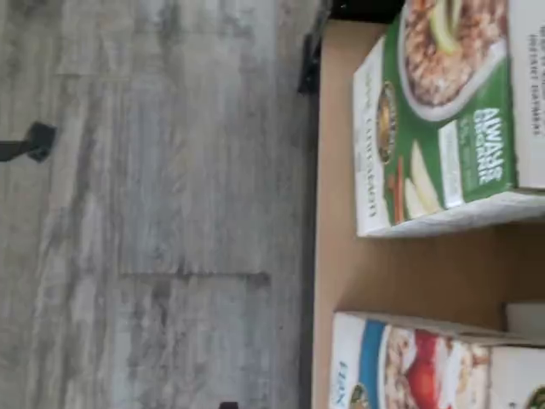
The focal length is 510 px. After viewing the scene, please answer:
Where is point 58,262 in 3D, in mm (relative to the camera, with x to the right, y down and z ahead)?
(-190, 42, 444)

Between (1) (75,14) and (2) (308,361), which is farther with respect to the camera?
(1) (75,14)

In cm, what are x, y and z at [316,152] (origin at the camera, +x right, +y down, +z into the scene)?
(3.0, -4.9, 41.3)

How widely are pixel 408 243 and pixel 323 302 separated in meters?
0.080

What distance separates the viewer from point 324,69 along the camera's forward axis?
0.407 m

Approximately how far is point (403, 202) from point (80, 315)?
0.973ft

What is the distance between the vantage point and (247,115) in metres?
0.479

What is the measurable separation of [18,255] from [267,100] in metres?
0.259

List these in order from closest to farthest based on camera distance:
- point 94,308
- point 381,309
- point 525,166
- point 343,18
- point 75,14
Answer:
point 525,166 < point 381,309 < point 343,18 < point 94,308 < point 75,14

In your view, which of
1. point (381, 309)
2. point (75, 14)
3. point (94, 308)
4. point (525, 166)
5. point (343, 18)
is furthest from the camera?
point (75, 14)

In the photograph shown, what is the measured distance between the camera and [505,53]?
0.197 m

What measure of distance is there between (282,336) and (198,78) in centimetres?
24.8

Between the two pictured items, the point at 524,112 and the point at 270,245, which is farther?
the point at 270,245

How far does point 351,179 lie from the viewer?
397 mm

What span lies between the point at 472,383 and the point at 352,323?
0.143m

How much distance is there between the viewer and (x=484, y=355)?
0.596 feet

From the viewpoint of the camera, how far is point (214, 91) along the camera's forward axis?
0.479 metres

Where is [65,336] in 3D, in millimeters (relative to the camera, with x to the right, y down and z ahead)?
(-180, 103, 435)

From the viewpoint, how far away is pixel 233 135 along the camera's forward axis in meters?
0.475

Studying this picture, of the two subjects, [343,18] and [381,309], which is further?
[343,18]

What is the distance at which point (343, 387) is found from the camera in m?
0.323

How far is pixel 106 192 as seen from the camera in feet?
1.497
